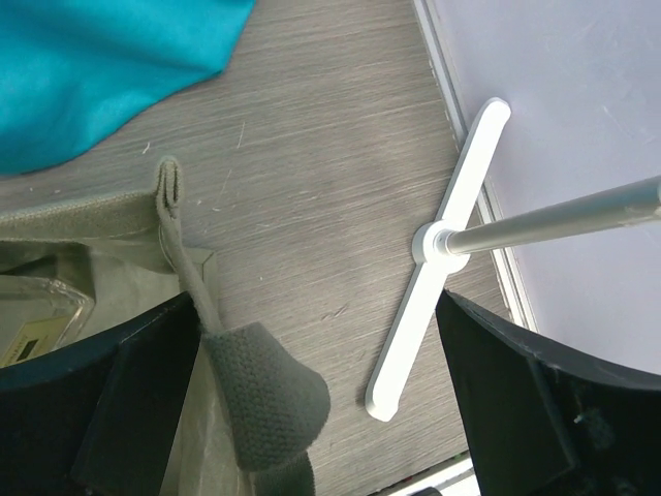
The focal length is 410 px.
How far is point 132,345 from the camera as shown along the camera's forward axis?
9.7 cm

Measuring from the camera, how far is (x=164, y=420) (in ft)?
0.378

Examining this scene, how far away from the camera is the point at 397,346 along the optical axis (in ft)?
1.338

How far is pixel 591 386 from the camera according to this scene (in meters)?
0.064

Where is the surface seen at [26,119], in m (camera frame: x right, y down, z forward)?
(-0.227, -0.101, 0.305)

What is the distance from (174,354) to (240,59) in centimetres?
38.0

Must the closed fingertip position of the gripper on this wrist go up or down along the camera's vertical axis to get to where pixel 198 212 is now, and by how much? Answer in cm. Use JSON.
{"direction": "up", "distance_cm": 5.7}

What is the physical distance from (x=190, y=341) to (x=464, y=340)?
0.089 meters

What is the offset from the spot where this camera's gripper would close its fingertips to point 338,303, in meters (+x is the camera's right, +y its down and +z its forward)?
(0.016, 0.034, 0.268)

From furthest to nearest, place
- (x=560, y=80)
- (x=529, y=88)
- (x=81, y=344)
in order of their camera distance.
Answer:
(x=529, y=88), (x=560, y=80), (x=81, y=344)

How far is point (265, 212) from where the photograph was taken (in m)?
0.410

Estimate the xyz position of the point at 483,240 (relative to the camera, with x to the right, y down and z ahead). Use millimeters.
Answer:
(136, -11, 347)

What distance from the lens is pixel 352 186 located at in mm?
433

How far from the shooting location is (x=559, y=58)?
0.388 metres

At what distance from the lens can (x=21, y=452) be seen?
6.3 cm

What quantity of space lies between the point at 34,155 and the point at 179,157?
118 millimetres

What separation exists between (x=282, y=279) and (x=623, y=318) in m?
0.344

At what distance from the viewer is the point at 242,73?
16.48 inches

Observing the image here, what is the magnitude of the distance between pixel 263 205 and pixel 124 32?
0.183m

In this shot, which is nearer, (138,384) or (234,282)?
(138,384)

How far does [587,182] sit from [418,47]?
23.7 cm

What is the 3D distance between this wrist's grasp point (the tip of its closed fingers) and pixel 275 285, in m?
0.261

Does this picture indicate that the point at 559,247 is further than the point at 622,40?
Yes

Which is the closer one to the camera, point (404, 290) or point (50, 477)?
point (50, 477)

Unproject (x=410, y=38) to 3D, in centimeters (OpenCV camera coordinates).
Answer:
(9.9, -24.8, 46.7)

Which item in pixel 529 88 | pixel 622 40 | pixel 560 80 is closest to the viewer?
pixel 622 40

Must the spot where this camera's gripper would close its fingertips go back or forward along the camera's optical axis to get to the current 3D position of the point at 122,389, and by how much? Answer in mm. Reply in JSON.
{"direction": "back", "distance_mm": 58}
